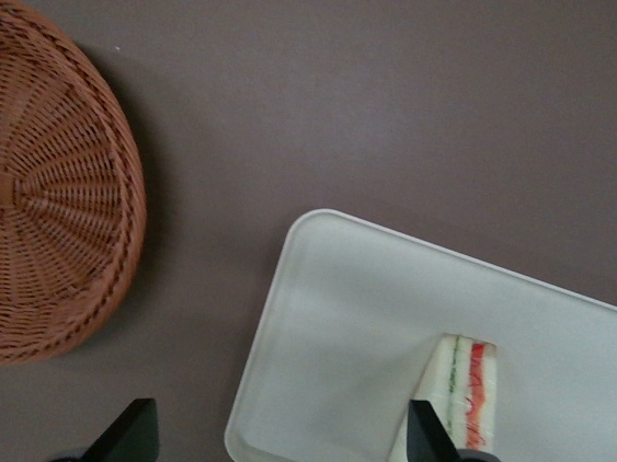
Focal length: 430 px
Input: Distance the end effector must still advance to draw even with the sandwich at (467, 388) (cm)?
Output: 16.9 cm
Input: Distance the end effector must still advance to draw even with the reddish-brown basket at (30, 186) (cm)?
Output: 22.2 cm
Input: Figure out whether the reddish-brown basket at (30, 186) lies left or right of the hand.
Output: left
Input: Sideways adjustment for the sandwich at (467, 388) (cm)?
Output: right: 13.4 cm
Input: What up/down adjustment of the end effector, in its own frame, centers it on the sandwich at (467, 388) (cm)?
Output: down: 7.4 cm
